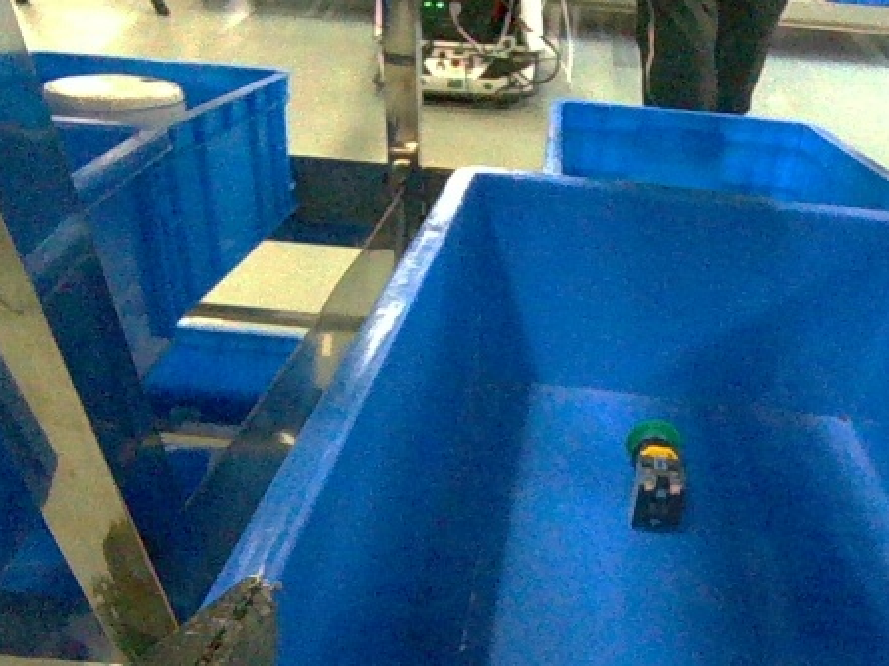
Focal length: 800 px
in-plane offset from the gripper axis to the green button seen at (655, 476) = Right 0.063 m, down 0.213 m
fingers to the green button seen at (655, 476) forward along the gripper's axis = 0.350 m
